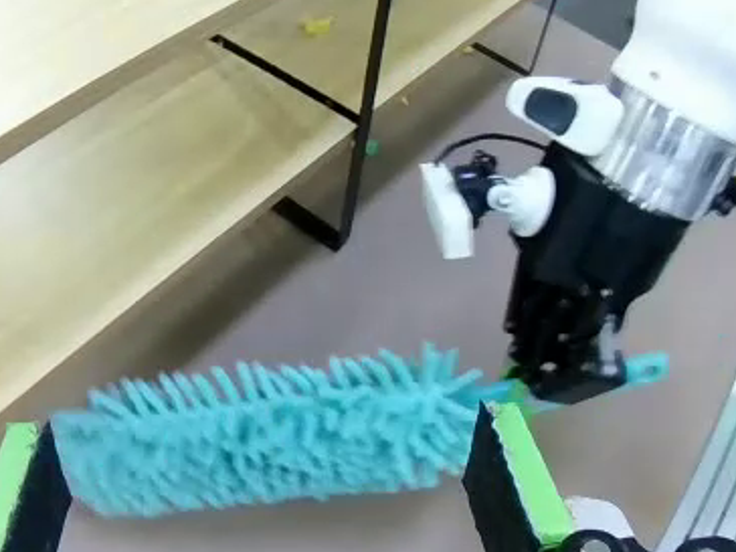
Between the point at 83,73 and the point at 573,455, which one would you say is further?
the point at 573,455

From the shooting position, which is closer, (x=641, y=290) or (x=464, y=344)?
(x=641, y=290)

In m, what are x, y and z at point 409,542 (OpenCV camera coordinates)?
(0.036, 0.208, 0.550)

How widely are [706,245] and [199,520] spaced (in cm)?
63.0

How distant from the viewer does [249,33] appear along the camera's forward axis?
0.645m

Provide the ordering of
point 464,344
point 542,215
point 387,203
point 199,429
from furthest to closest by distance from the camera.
point 387,203, point 464,344, point 199,429, point 542,215

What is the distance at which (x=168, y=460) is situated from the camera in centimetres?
44.8

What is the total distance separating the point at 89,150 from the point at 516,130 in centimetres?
52.3

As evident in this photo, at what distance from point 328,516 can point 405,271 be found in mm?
255

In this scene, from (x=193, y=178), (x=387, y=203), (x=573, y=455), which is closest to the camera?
(x=193, y=178)

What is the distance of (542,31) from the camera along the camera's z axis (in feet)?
3.264

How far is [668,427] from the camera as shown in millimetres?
650

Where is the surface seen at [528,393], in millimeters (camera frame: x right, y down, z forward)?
(102, 74, 453)

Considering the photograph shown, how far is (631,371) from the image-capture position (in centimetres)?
47.2

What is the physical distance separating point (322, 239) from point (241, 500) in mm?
313

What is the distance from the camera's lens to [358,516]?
1.828 ft

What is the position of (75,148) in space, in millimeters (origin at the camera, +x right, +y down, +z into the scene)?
(-225, -99, 531)

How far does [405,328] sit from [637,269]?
1.016ft

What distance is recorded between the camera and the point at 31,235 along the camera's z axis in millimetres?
473

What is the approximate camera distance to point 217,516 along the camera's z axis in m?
0.536

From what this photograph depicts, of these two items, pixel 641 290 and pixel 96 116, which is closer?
pixel 641 290

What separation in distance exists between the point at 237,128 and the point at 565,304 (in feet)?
0.971

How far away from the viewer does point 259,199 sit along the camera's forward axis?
1.718 ft
